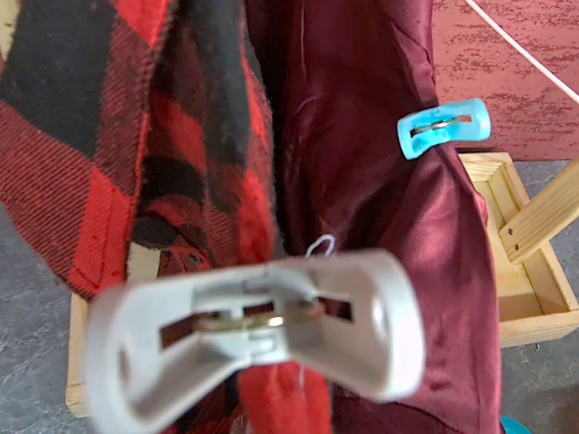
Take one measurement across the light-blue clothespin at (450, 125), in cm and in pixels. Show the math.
True span ≈ 3.1 cm
Endpoints: (399, 139), (488, 115)
Span in the image = √((488 − 399)² + (139 − 115)²) = 92 px
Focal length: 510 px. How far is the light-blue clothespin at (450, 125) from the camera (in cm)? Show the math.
Depth = focal length × true span / span in the image = 510 × 3.1 / 92 = 17.2 cm
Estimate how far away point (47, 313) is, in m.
0.534
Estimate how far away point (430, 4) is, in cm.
18.2
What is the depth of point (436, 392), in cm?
18.1
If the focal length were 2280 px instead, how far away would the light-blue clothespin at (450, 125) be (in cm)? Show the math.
Depth = focal length × true span / span in the image = 2280 × 3.1 / 92 = 76.8 cm
